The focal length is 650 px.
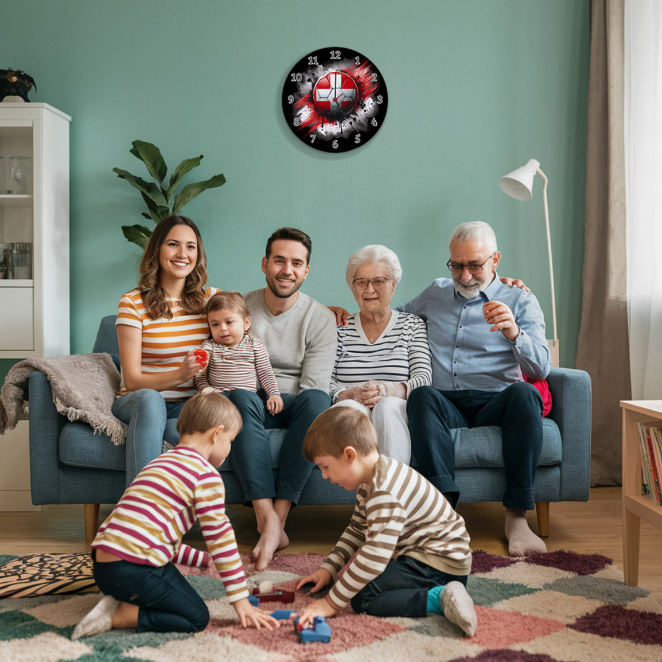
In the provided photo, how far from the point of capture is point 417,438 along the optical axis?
2067 millimetres

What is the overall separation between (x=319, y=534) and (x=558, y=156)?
7.22ft

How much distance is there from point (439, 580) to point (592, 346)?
195cm

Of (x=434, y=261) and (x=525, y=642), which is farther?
(x=434, y=261)

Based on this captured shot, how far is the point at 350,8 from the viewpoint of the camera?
3263 millimetres

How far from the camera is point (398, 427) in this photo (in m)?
2.09

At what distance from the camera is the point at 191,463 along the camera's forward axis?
4.65 ft

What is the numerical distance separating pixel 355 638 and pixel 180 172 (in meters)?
2.30

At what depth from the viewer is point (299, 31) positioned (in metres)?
3.27

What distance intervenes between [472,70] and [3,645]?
3.07m

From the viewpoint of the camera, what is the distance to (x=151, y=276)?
2347 millimetres

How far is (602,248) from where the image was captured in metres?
3.15

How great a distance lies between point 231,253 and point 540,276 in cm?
156

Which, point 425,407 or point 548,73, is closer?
point 425,407

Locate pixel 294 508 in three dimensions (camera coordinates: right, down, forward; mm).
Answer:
(-149, 728, 2677)

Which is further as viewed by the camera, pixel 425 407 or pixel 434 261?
pixel 434 261

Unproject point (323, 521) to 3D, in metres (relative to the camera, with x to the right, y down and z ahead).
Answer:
(-0.03, 0.72, 2.48)

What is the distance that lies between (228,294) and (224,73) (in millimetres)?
1492

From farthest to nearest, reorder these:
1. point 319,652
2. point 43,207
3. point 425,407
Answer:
point 43,207 → point 425,407 → point 319,652

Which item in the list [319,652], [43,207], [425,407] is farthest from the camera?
[43,207]

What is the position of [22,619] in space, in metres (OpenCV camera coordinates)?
(-0.72, 0.67, 1.52)

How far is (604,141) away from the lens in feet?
10.3

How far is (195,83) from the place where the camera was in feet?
10.8
